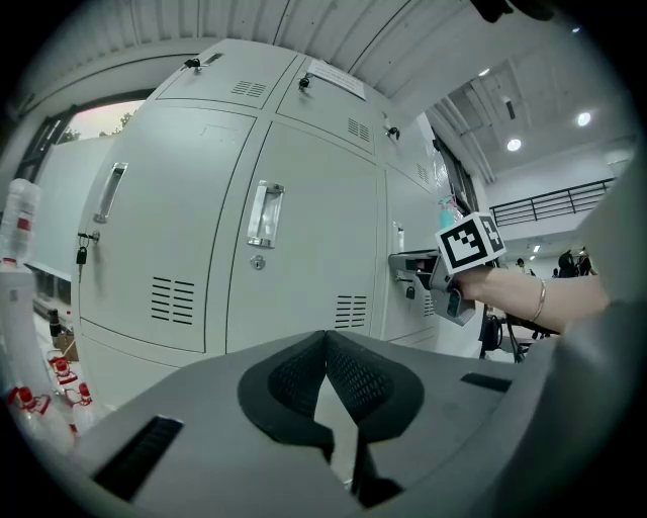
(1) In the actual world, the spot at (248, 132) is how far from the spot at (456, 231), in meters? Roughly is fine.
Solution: about 0.39 meters
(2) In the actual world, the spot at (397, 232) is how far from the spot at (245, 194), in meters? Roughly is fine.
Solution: about 0.34 meters
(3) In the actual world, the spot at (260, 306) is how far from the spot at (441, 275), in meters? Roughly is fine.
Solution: about 0.28 meters
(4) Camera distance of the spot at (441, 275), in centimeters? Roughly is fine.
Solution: about 20 centimeters
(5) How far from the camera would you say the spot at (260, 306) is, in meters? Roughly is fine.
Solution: about 0.22 meters
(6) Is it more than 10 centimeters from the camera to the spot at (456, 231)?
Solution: yes
